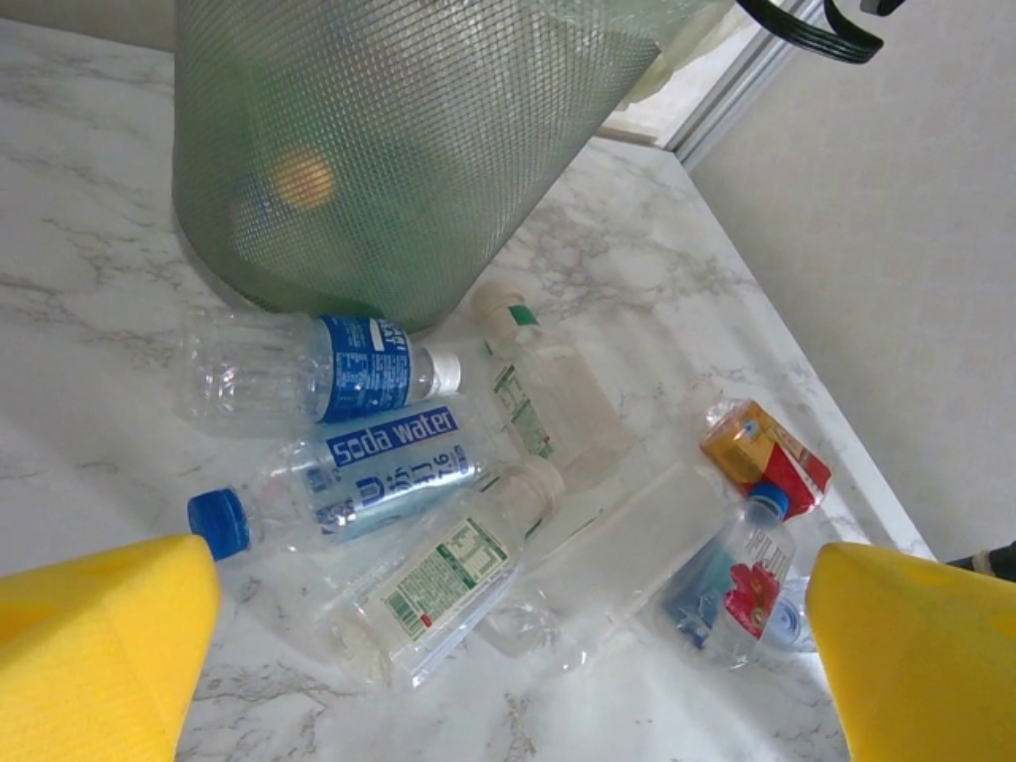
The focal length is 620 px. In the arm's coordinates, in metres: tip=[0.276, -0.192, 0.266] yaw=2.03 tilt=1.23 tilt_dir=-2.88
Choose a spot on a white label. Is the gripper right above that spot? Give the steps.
White label: at (470, 554)
Where the gripper would land: (236, 750)
Gap right in the image: about 0.083 m
Gap up in the image: about 0.087 m
Image right, in the arm's axes = (cos(yaw), sin(yaw)) = (cos(2.03), sin(2.03)) = (-0.443, 0.896)
Image up, in the arm's axes = (-sin(yaw), cos(yaw)) = (-0.896, -0.443)
Move = gap right * image right + gap up * image up = 0.083 * (-0.443, 0.896) + 0.087 * (-0.896, -0.443) = (-0.115, 0.036) m
New position = tip + move = (0.276, -0.192) + (-0.115, 0.036) = (0.161, -0.156) m
Length of the move = sqrt((-0.115)^2 + 0.036^2) = 0.121 m
Lined up (within 0.02 m)? 0.121 >= 0.02, so no
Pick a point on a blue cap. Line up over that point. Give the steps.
Blue cap: at (216, 516)
Where the gripper would land: (236, 750)
Gap right in the image: about -0.038 m
Gap up in the image: about 0.087 m
Image right, in the arm's axes = (cos(yaw), sin(yaw)) = (cos(2.03), sin(2.03)) = (-0.443, 0.896)
Image up, in the arm's axes = (-sin(yaw), cos(yaw)) = (-0.896, -0.443)
Move = gap right * image right + gap up * image up = -0.038 * (-0.443, 0.896) + 0.087 * (-0.896, -0.443) = (-0.061, -0.073) m
New position = tip + move = (0.276, -0.192) + (-0.061, -0.073) = (0.215, -0.265) m
Length of the move = sqrt((-0.061)^2 + (-0.073)^2) = 0.095 m
Already lined up (within 0.02 m)? 0.095 >= 0.02, so no
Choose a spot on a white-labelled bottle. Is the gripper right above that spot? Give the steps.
White-labelled bottle: at (556, 408)
Where the gripper would land: (236, 750)
Gap right in the image: about 0.143 m
Gap up in the image: about 0.203 m
Image right, in the arm's axes = (cos(yaw), sin(yaw)) = (cos(2.03), sin(2.03)) = (-0.443, 0.896)
Image up, in the arm's axes = (-sin(yaw), cos(yaw)) = (-0.896, -0.443)
Move = gap right * image right + gap up * image up = 0.143 * (-0.443, 0.896) + 0.203 * (-0.896, -0.443) = (-0.245, 0.038) m
New position = tip + move = (0.276, -0.192) + (-0.245, 0.038) = (0.031, -0.154) m
Length of the move = sqrt((-0.245)^2 + 0.038^2) = 0.248 m
Lined up (within 0.02 m)? 0.248 >= 0.02, so no
